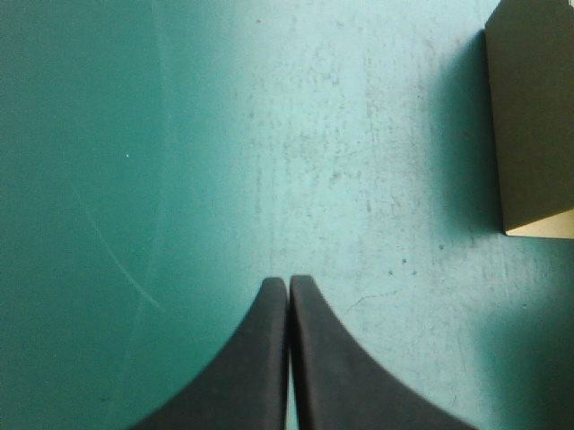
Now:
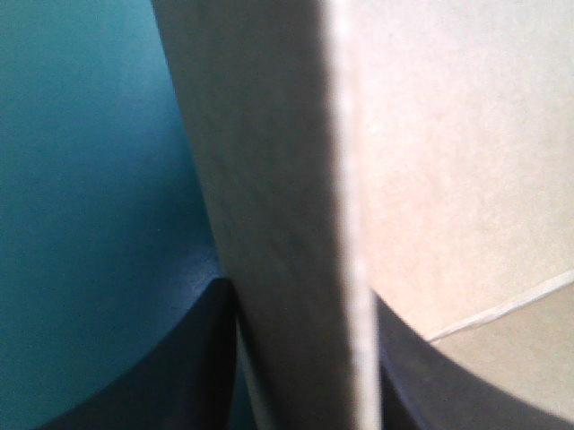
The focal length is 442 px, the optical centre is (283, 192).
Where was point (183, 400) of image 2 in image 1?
on the gripper
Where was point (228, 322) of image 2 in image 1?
on the gripper
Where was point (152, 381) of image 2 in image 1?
on the gripper
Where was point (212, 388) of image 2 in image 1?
on the gripper
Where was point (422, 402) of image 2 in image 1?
on the gripper
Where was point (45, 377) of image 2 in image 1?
out of view
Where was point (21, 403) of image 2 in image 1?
out of view
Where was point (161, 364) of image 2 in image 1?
on the gripper
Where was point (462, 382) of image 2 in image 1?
on the gripper
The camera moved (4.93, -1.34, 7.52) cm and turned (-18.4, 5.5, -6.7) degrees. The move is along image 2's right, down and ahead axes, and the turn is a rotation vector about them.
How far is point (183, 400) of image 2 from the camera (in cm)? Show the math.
In image 1: it moves with the camera, so can't triangulate
Depth by eye ≈ 6.7 cm
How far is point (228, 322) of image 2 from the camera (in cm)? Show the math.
In image 1: it moves with the camera, so can't triangulate
Depth by eye ≈ 10.1 cm
